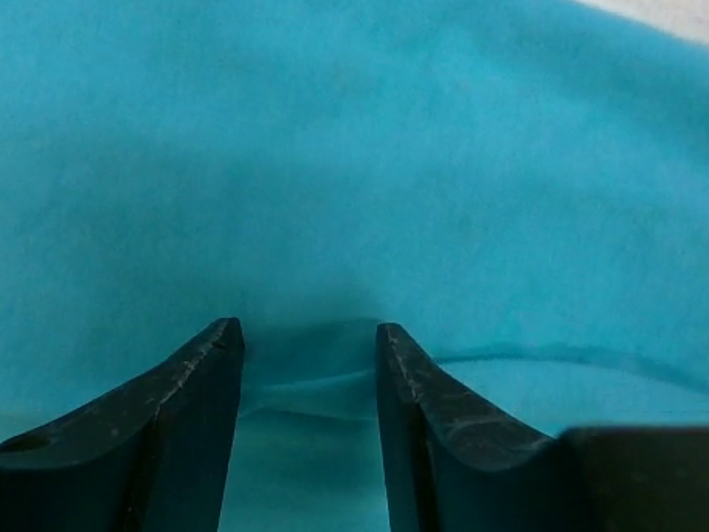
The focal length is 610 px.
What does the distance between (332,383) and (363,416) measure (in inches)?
0.46

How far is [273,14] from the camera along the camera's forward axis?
14.8 cm

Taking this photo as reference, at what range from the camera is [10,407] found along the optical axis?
142mm

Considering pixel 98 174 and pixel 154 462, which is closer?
pixel 154 462

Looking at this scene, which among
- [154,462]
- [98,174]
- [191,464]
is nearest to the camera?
[154,462]

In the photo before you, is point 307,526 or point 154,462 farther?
point 307,526

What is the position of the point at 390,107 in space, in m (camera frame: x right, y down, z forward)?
(0.009, -0.039, 0.152)

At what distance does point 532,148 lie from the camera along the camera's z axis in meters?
0.156

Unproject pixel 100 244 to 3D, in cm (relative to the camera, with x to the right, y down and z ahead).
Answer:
(-6.2, -0.5, 14.4)

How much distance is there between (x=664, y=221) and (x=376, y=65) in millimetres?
84

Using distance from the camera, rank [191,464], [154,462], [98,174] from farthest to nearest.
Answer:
1. [98,174]
2. [191,464]
3. [154,462]

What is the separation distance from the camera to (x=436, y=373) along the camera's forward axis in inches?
4.28

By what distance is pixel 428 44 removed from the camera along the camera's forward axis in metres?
0.153

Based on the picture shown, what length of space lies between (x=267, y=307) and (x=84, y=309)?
0.145ft

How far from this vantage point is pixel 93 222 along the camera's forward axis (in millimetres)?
144

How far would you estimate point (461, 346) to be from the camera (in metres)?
0.156

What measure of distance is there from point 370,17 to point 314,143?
34 millimetres

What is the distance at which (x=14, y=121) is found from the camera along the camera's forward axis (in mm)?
140

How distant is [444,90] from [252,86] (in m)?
0.048

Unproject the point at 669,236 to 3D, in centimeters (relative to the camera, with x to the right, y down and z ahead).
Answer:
(8.1, -0.8, 16.0)

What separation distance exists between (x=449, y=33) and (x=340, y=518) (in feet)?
0.413

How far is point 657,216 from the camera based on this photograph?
16.0 centimetres

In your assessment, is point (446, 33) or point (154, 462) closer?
point (154, 462)
